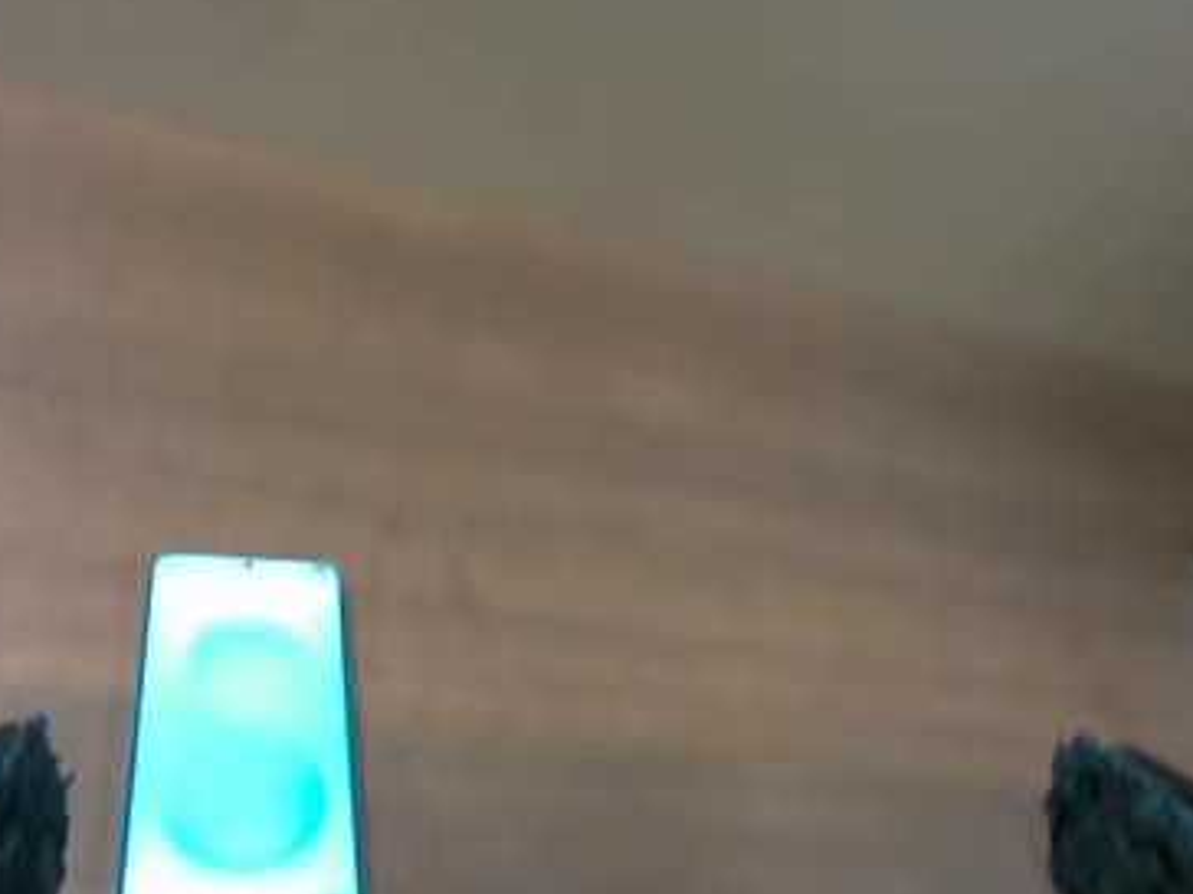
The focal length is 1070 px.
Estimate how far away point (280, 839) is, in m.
0.321
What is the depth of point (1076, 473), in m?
0.692
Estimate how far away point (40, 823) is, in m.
0.092
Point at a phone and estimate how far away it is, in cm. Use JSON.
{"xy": [240, 830], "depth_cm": 32.0}
